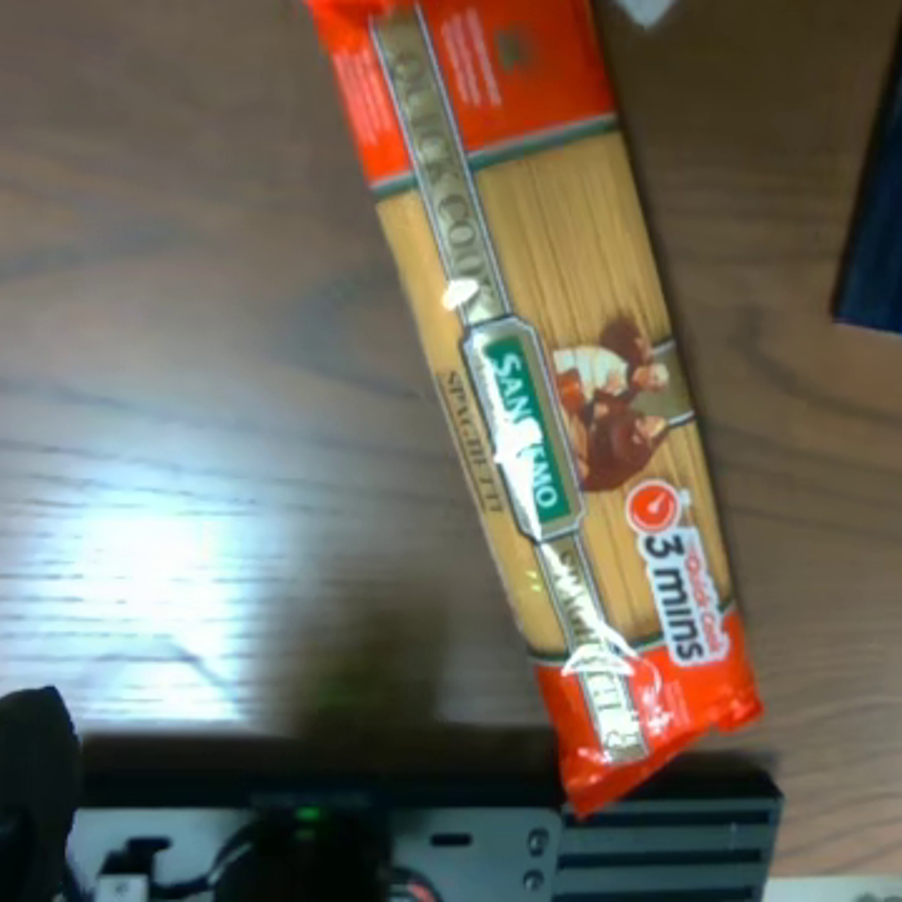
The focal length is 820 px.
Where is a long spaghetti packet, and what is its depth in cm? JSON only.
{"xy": [477, 96], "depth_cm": 24.9}
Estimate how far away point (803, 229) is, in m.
0.313
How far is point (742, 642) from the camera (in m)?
0.323
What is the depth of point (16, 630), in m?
0.292
